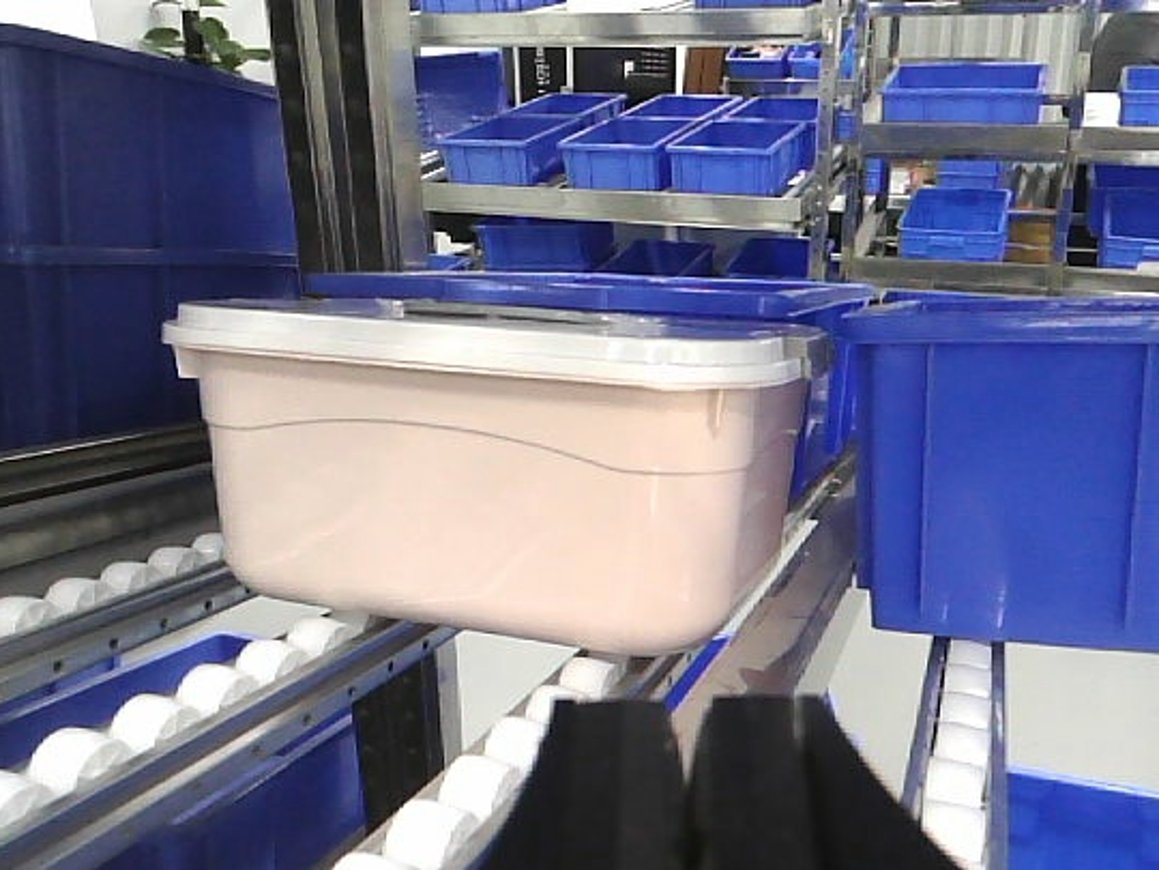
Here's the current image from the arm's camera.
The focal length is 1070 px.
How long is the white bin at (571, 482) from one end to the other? 28.6 cm
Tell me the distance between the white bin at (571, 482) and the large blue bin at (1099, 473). 25.0 cm
